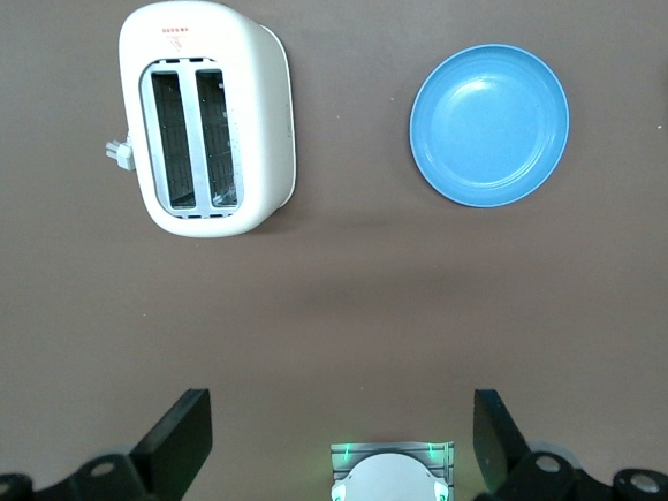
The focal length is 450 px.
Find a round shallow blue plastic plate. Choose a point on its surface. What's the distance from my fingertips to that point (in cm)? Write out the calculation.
Where the fingertips would meet: at (344, 398), depth: about 16.4 cm
Round shallow blue plastic plate: at (490, 112), depth: about 56.4 cm
Ahead = object depth - fingertip depth = 56.4 - 16.4 = 40.0 cm
Right of the fingertips: about 16.0 cm
Down from the fingertips: about -21.1 cm
Total distance = sqrt(ahead^2 + right^2 + down^2) = sqrt(40.0^2 + 16.0^2 + (-21.1)^2) = 48.0 cm
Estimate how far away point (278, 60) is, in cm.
50.1
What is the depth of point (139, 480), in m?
0.10
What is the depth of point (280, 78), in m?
0.51
